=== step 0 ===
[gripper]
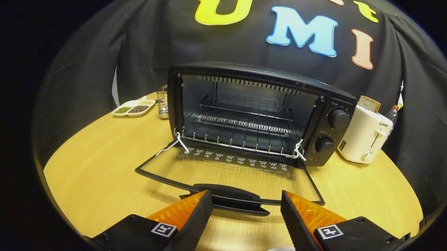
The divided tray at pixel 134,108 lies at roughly 46 centimetres from the camera.
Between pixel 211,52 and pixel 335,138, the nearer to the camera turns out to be pixel 335,138.
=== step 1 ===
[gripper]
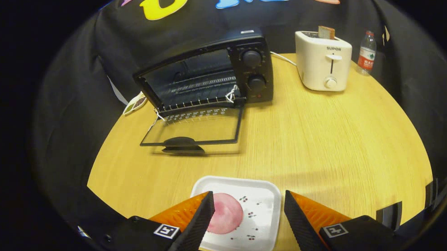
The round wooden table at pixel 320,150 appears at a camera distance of 20 centimetres.
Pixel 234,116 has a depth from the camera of 33 centimetres.
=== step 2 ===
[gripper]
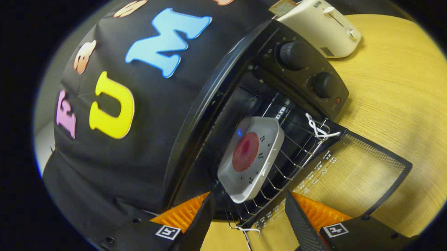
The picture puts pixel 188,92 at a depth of 59 centimetres.
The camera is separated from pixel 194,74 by 57 centimetres.
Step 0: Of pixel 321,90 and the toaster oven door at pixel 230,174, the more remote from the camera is the toaster oven door at pixel 230,174.
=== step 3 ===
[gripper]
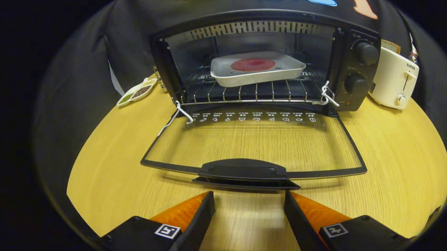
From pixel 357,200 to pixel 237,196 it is 13 centimetres.
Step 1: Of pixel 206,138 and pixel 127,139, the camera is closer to pixel 206,138.
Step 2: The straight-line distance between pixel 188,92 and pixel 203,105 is 51 centimetres.
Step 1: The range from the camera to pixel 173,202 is 23 centimetres.
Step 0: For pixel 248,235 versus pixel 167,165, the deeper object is pixel 167,165.
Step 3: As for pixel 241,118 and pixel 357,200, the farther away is pixel 241,118.
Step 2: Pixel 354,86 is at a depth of 16 centimetres.
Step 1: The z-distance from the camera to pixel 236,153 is 26 centimetres.
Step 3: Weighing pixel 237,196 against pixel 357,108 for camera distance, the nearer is pixel 237,196.
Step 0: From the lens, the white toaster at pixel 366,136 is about 22 centimetres away.
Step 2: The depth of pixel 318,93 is 14 centimetres.
